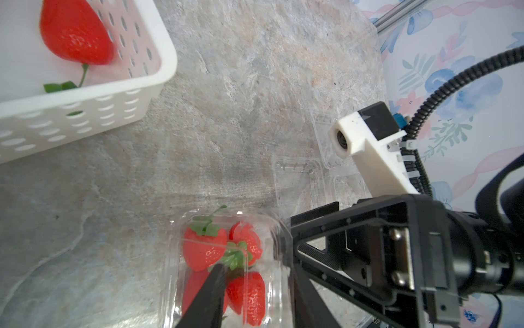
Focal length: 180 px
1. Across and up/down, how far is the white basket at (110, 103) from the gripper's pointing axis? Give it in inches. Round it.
4 inches to the left, 3 inches up.
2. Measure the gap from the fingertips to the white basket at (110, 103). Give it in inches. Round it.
About 5 inches.
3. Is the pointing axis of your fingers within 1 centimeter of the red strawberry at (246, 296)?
No
